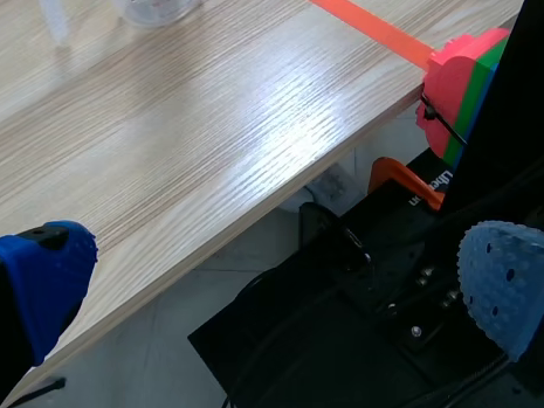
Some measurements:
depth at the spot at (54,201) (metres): 0.307
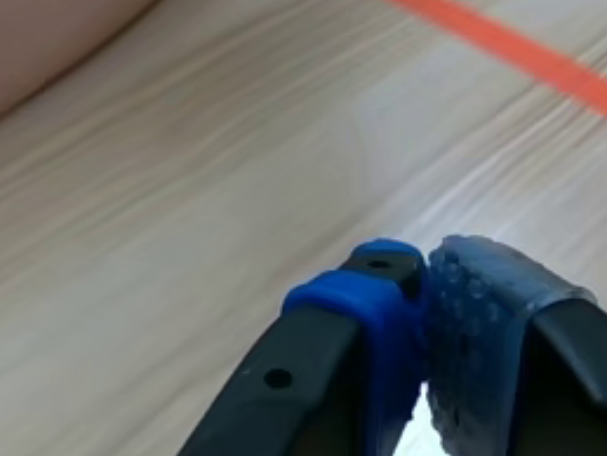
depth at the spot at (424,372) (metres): 0.116
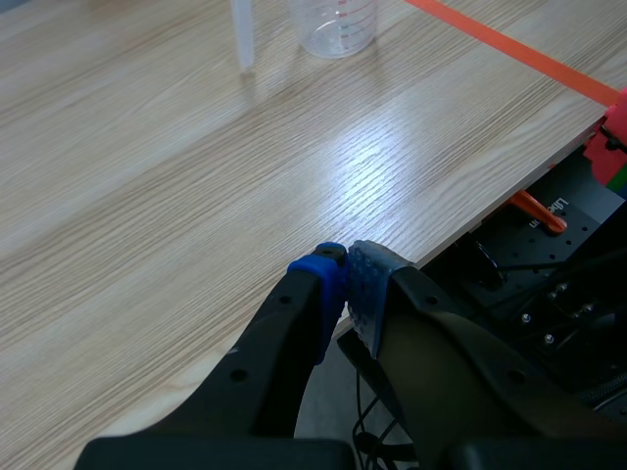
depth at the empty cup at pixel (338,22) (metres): 0.321
